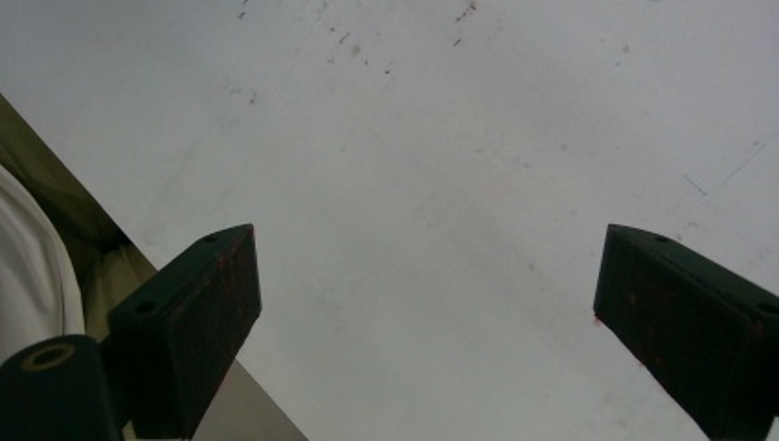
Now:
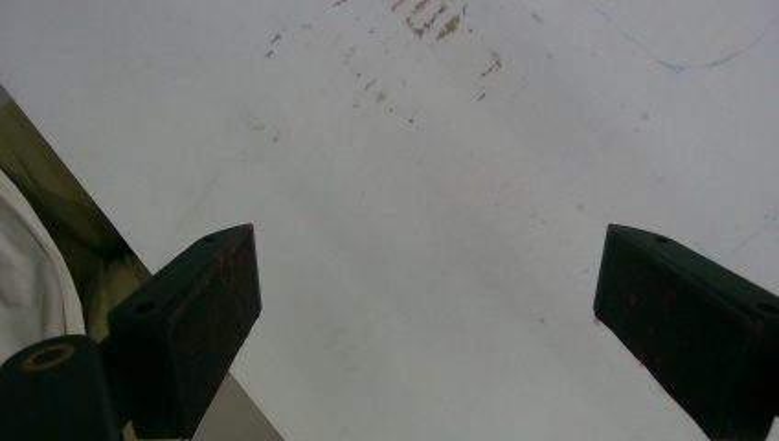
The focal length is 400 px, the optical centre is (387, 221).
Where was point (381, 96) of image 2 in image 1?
[355, 49]
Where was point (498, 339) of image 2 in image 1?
[488, 287]
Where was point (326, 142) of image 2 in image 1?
[303, 100]
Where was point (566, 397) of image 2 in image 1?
[562, 343]
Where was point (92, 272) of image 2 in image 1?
[89, 263]
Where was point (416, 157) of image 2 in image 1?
[394, 108]
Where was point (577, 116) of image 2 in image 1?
[556, 54]
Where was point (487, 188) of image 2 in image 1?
[468, 134]
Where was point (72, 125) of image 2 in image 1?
[51, 103]
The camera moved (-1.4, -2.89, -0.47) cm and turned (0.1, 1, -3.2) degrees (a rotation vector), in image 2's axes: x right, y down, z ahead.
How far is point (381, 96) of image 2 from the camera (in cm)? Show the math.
In image 1: (355, 49)
Lens distortion: small
Without the rotation = (355, 49) rotated by (-0.1, -1, 3.2) degrees = (358, 48)
Shift in y = 48 - 96 = -48 px
Pixels from centre = 48 - 221 = -173 px
Depth = (focal length * move down - pixels from centre * move ahead) / shift = (400 * (-2.89) - (-173) * (-0.47)) / (-48) = (-1156 - 81.31) / (-48) = -1237.31 / (-48) = 25.8 cm
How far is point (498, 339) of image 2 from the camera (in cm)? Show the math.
In image 1: (488, 287)
Lens distortion: small
Without the rotation = (488, 287) rotated by (-0.1, -1, 3.2) degrees = (477, 293)
Shift in y = 293 - 339 = -46 px
Pixels from centre = 293 - 221 = 72 px
Depth = (focal length * move down - pixels from centre * move ahead) / shift = (400 * (-2.89) - 72 * (-0.47)) / (-46) = (-1156 - (-33.84)) / (-46) = -1122.16 / (-46) = 24.4 cm
